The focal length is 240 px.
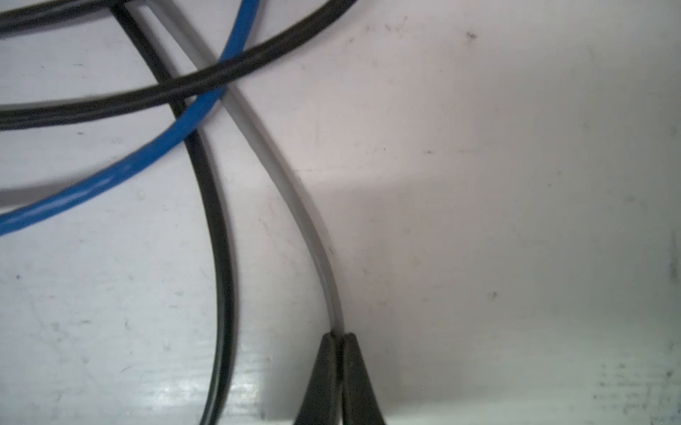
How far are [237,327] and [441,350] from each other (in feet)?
0.279

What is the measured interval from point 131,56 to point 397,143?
0.117 m

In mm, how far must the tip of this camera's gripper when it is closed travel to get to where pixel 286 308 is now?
24

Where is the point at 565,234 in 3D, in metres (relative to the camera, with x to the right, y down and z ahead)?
(0.099, 0.011, 0.104)

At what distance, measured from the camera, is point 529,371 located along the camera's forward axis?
10.1 cm

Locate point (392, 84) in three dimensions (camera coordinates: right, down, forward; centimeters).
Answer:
(2.3, -5.1, 10.4)

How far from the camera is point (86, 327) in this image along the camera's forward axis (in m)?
0.096

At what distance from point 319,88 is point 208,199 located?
0.063 meters

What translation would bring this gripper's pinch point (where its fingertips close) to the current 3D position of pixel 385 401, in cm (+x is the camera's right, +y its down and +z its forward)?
(2.0, 2.4, 0.5)

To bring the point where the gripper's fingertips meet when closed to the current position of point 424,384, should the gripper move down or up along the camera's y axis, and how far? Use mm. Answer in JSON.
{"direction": "down", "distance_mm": 18}

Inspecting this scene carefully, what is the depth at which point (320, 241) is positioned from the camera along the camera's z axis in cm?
10.1

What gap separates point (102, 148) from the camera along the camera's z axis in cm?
9.8

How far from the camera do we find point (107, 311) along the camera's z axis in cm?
9.6

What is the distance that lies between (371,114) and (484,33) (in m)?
0.063

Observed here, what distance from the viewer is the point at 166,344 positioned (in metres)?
0.097

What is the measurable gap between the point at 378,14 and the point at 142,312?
15.4cm

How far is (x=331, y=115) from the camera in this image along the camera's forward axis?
0.102 m

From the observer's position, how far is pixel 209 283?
0.098m

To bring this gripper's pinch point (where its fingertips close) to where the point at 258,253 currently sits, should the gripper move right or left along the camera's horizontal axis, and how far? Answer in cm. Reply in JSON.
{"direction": "left", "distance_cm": 3.2}

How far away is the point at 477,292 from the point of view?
0.102 meters

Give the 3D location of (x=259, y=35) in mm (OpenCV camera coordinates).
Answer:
(-34, -70, 102)

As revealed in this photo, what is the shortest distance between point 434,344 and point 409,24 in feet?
0.429
